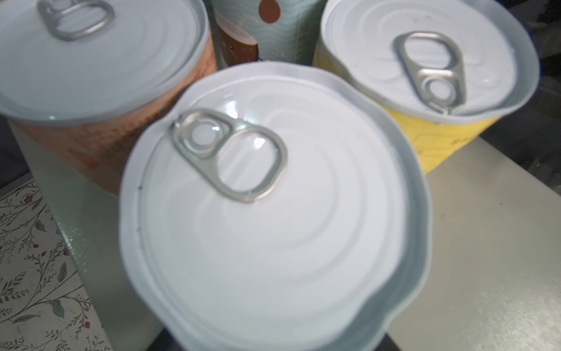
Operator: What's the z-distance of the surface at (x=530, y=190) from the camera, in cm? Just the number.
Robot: 13.5
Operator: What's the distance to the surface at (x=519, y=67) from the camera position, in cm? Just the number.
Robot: 8.5
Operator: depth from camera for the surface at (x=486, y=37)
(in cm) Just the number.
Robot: 9.1
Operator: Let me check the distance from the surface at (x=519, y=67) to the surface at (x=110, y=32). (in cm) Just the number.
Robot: 14.5
